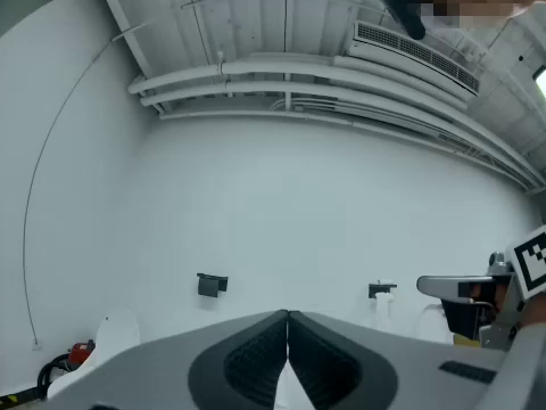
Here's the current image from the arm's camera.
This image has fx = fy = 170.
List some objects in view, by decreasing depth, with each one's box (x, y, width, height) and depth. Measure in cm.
- black wall bracket: [369, 282, 28, 16], 102.8 cm
- black wall bracket: [197, 273, 32, 24], 95.8 cm

